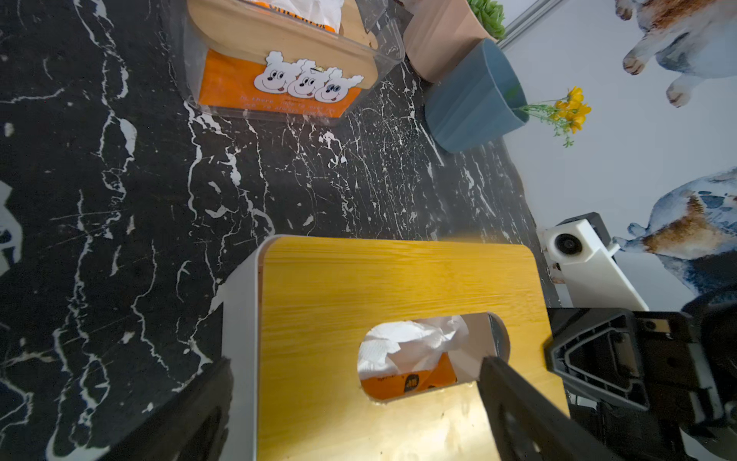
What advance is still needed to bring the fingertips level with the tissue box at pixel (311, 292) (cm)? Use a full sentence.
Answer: For the fingertips to be even with the tissue box at pixel (311, 292), the arm must advance 3.7 centimeters.
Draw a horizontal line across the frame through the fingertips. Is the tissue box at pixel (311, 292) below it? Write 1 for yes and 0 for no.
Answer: 0.
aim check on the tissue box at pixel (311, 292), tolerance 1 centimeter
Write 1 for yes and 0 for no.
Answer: 0
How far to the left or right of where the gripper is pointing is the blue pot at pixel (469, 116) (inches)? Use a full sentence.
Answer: The left/right displacement of the blue pot at pixel (469, 116) relative to the tool tip is 6.5 inches right.
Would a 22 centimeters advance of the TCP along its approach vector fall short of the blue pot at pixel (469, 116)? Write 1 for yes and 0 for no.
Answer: 1
